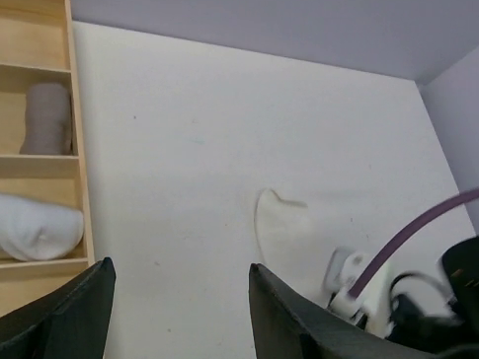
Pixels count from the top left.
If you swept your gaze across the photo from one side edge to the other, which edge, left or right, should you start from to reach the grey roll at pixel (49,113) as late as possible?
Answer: right
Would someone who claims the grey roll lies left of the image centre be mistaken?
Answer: no
